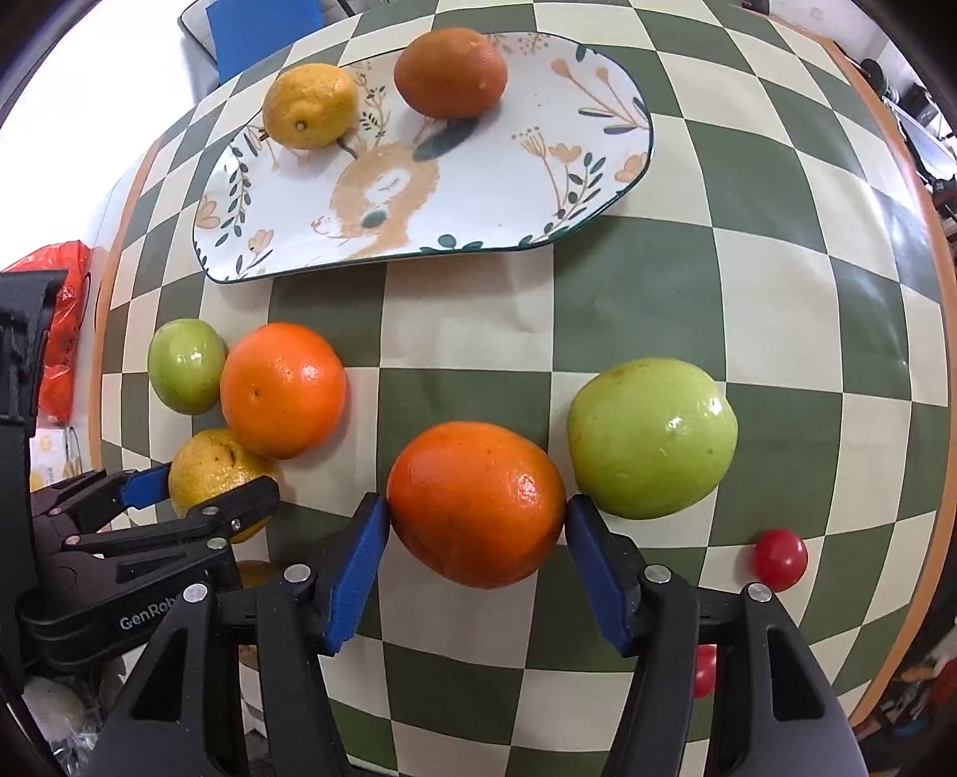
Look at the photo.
Of the two ends of the x-interval covering the round green apple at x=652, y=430 and the tangerine at x=477, y=497, which, right or left, is set by the round green apple? right
Reading the objects left to right like words in a sentence, does the lemon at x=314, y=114 come after or before the tangerine at x=477, y=497? before
If a card slides sideways across the lens and the round green apple is still visible after the lemon is hidden, which side did the card come from, left or right? left
